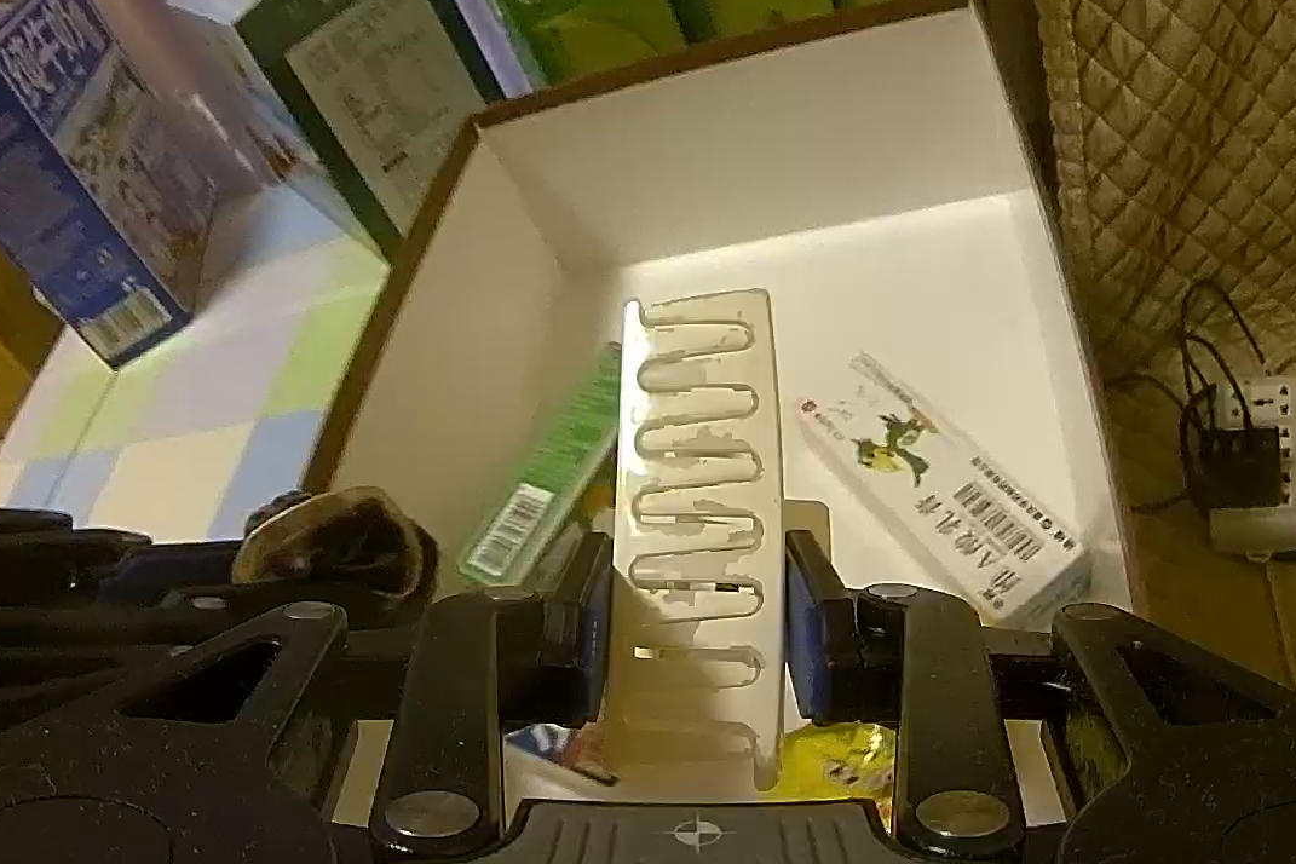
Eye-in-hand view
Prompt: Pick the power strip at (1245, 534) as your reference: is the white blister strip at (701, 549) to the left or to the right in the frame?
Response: left

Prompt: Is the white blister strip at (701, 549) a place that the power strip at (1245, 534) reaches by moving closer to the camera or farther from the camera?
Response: closer

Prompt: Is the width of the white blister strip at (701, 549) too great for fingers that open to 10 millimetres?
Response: yes

